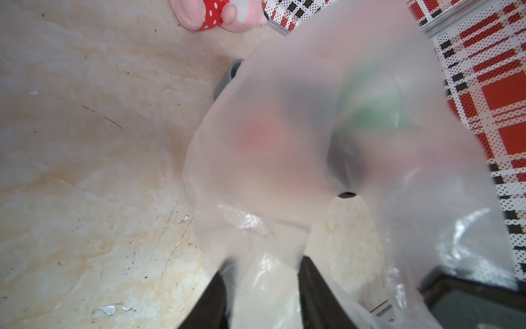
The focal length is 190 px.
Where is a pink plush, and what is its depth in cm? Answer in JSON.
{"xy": [238, 15], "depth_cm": 34.6}
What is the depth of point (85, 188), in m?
0.22
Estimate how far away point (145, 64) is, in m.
0.29
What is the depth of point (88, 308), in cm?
19.9
